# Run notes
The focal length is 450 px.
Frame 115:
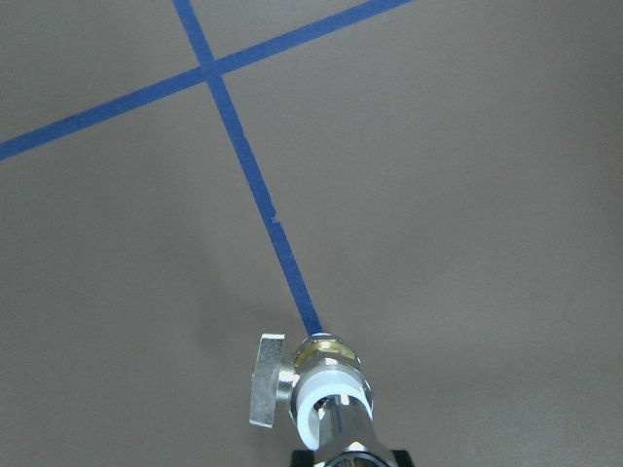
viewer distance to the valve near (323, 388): 7.9 inches
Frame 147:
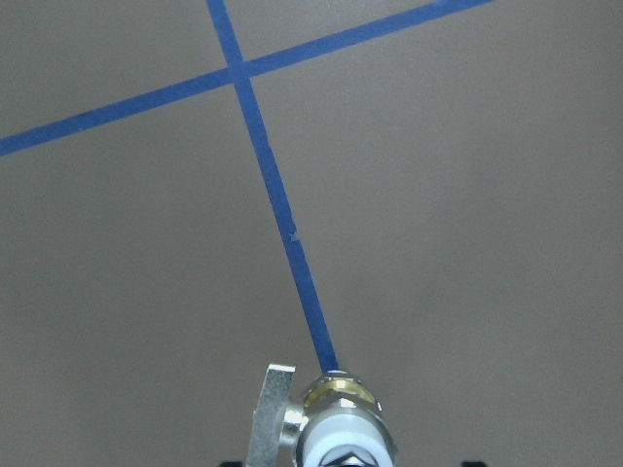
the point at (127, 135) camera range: 10.3 inches
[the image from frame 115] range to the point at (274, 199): 11.2 inches
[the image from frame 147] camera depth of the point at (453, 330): 10.0 inches
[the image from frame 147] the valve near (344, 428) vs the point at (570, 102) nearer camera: The valve near (344, 428)
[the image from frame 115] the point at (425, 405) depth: 11.5 inches
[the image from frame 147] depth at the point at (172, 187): 10.2 inches
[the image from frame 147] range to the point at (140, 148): 10.3 inches
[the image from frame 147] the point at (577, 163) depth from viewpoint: 10.2 inches
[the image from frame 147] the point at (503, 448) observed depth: 9.8 inches
